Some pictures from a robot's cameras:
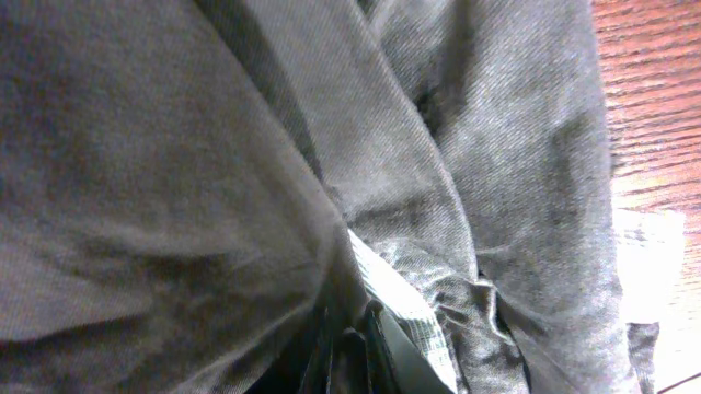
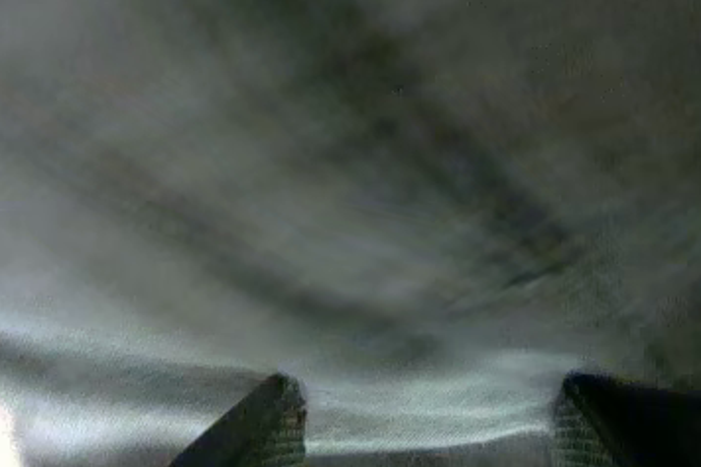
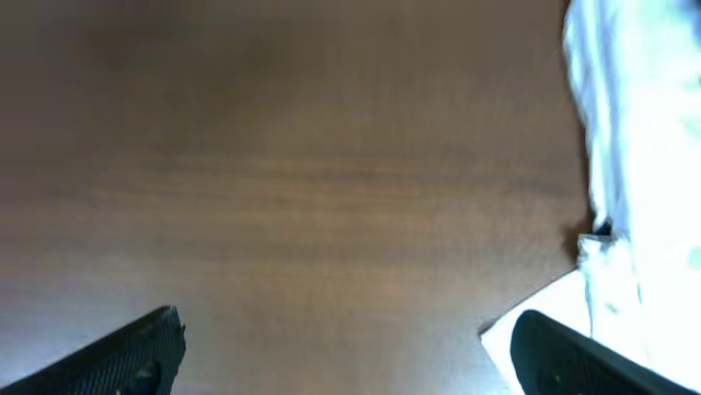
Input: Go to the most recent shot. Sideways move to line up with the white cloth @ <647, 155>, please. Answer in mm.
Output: 226 mm to the right
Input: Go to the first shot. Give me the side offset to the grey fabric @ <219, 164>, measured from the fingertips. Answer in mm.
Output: 27 mm to the left
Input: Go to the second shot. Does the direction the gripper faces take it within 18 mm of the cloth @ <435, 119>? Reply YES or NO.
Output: NO
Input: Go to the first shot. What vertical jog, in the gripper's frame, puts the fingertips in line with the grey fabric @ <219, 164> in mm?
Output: 46 mm up
